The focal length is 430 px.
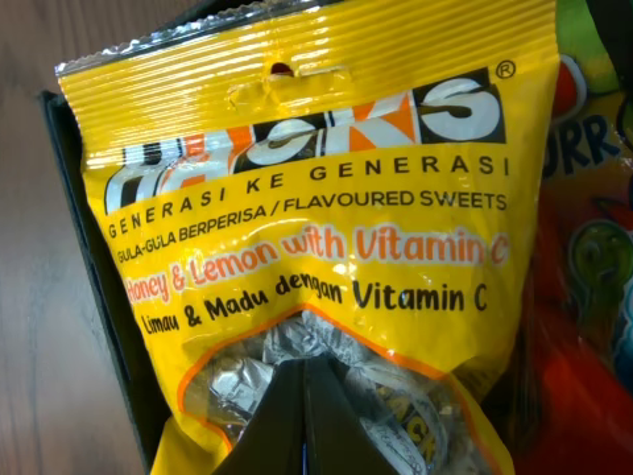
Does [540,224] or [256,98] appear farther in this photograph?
[540,224]

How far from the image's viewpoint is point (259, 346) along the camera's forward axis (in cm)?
9.0

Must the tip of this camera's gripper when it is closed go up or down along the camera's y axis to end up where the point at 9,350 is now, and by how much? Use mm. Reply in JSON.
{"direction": "down", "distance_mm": 26}

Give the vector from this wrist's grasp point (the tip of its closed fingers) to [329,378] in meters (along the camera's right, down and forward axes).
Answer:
(0.007, -0.008, -0.014)

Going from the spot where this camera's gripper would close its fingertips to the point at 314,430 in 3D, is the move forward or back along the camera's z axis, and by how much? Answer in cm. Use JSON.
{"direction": "back", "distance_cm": 3.1}

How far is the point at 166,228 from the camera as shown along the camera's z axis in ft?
0.29

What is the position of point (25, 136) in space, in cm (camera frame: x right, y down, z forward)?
(-15.5, -5.4, 21.9)

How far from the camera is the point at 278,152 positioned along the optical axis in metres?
0.09

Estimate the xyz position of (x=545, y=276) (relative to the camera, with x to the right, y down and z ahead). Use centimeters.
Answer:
(6.2, 1.1, 11.9)

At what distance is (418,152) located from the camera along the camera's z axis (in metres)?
0.08

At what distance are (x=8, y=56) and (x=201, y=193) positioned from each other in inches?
8.56

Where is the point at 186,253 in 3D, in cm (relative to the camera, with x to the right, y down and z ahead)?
(-2.6, 0.3, 8.6)

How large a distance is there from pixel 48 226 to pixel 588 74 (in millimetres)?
238

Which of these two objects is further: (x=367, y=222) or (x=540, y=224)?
(x=540, y=224)

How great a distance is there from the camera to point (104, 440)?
20.2cm

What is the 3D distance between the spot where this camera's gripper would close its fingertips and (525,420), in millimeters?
56

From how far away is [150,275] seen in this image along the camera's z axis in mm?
89

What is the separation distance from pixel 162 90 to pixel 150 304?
46mm

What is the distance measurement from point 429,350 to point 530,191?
0.123 feet

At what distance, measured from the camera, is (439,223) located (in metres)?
0.08

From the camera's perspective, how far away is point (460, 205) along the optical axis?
0.08 metres

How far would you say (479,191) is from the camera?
82mm

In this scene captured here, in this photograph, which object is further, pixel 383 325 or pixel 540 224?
pixel 540 224

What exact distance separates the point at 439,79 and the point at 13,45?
24.4cm

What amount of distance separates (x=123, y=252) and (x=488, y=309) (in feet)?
0.25
